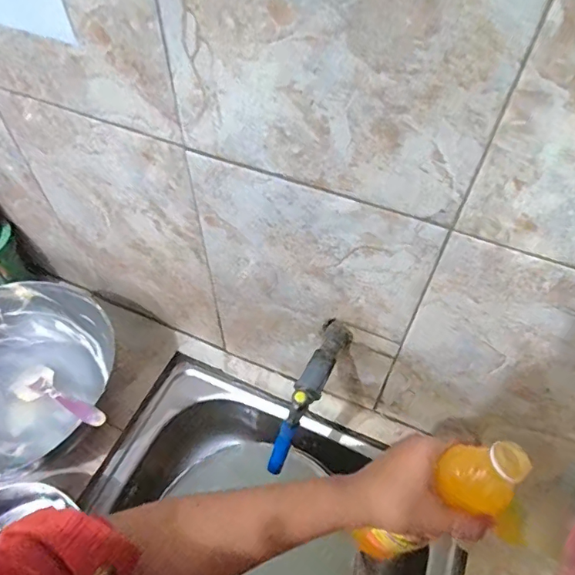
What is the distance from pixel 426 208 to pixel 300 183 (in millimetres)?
112

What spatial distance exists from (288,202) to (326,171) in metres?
0.06

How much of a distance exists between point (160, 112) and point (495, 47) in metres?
0.28

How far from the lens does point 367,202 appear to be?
389 mm

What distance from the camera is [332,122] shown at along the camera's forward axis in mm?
347

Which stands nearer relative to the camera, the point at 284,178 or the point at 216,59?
the point at 216,59

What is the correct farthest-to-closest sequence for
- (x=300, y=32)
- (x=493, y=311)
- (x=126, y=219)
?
(x=126, y=219) → (x=493, y=311) → (x=300, y=32)

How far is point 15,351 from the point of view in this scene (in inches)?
28.78

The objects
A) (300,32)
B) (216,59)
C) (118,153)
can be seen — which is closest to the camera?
(300,32)

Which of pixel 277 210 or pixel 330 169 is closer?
pixel 330 169

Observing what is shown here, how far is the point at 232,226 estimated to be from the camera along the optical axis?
0.49 metres

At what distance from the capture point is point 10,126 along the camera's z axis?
0.55 m

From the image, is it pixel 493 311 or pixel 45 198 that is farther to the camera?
pixel 45 198

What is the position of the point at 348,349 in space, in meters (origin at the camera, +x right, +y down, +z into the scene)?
(0.078, 0.079, 0.591)

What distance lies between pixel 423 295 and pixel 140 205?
1.104ft

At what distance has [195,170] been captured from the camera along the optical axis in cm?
45.0

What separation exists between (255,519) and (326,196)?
0.28 meters

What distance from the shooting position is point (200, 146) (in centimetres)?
42.3

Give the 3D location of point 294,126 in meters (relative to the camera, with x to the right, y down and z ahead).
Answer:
(0.006, -0.127, 0.365)

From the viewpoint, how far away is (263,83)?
1.138 feet

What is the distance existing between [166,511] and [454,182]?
33.5 cm

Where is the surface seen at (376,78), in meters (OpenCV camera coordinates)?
(0.059, -0.139, 0.308)

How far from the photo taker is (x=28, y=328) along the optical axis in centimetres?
71.3
